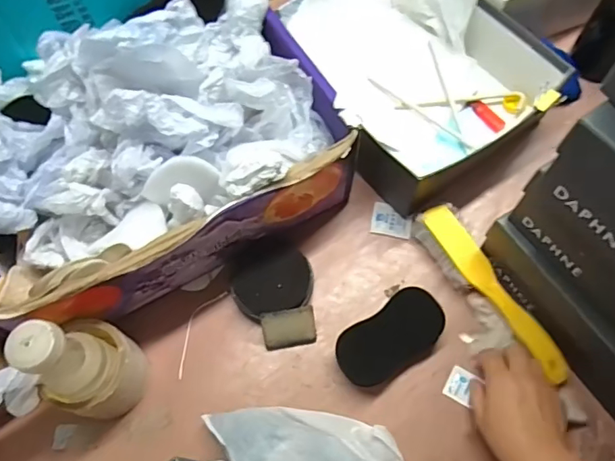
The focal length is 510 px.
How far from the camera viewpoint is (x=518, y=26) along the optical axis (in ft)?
2.15

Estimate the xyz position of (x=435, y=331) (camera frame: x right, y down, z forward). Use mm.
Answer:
(143, 112, 570)

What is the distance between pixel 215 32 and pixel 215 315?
0.33 metres

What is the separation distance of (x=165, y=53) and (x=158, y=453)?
0.40 metres

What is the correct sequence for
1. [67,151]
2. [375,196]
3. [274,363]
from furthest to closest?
[375,196]
[274,363]
[67,151]

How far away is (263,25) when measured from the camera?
593mm

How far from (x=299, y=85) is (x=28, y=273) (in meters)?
0.34

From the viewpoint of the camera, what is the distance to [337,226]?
64.5 centimetres

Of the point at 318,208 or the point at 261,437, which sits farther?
the point at 318,208

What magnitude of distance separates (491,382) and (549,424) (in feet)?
0.19

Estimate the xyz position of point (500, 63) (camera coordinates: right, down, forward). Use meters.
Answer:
(0.260, -0.224, 0.691)

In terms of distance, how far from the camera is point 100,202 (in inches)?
19.79

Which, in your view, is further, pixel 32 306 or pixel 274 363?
pixel 274 363

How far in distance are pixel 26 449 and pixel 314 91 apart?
18.84 inches

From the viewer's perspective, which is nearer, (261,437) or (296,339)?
(261,437)

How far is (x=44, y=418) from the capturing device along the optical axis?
21.21 inches

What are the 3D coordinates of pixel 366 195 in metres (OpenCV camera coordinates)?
(0.076, -0.045, 0.657)

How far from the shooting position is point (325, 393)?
55.2 centimetres

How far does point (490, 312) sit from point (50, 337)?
17.28 inches

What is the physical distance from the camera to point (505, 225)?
1.755ft

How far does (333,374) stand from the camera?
560mm

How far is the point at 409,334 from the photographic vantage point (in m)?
0.56

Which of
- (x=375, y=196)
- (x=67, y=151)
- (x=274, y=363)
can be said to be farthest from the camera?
(x=375, y=196)
